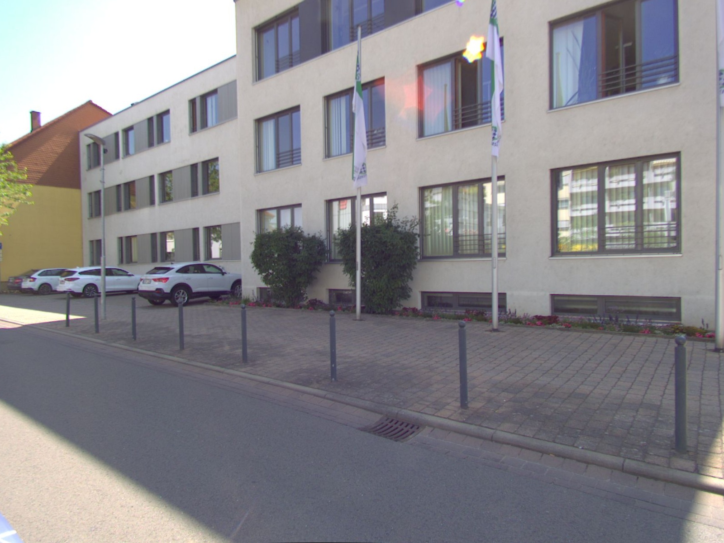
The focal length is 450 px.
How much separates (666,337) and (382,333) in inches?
193

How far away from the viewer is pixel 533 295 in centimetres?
1081

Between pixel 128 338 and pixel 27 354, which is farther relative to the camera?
pixel 128 338

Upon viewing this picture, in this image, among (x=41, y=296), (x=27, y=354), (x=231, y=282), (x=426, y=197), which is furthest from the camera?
(x=41, y=296)

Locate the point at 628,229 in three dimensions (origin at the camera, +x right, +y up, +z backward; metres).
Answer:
(5.69, 0.88, -10.13)

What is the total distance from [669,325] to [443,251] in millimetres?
5377

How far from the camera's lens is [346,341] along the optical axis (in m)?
8.56

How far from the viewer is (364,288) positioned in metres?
11.6

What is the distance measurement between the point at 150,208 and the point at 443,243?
19.4 m

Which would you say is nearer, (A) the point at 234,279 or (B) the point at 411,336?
(B) the point at 411,336

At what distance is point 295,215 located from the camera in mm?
15795

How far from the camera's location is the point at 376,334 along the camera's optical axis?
9251 millimetres

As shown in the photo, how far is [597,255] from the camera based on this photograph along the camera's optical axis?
404 inches

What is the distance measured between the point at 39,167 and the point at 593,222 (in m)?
33.1

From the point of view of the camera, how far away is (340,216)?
1470 cm

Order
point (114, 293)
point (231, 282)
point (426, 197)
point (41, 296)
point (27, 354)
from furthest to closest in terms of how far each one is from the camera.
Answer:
point (41, 296) > point (114, 293) > point (231, 282) > point (426, 197) > point (27, 354)

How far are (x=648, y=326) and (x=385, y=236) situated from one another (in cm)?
558

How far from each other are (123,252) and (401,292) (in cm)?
2243

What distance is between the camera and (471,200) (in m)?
12.1

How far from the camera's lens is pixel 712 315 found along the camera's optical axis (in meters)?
9.01

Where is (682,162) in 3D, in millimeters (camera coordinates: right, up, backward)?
(6224, 2078, -9319)

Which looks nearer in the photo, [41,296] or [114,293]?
[114,293]

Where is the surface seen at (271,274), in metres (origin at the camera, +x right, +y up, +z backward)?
(-2.87, -0.09, -14.04)
